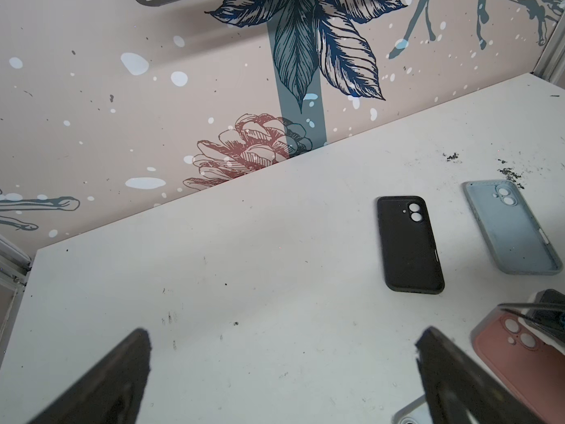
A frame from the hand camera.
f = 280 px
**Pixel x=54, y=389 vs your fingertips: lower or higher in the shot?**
Lower.

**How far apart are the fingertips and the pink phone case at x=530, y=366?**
36.9 cm.

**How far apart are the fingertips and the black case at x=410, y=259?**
35.2 cm.

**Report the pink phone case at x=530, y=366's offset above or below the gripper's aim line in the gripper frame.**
Down: 21.6 cm.

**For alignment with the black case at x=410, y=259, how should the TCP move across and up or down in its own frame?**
Right: 18.6 cm; down: 17.8 cm.

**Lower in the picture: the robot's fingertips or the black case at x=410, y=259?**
The robot's fingertips.

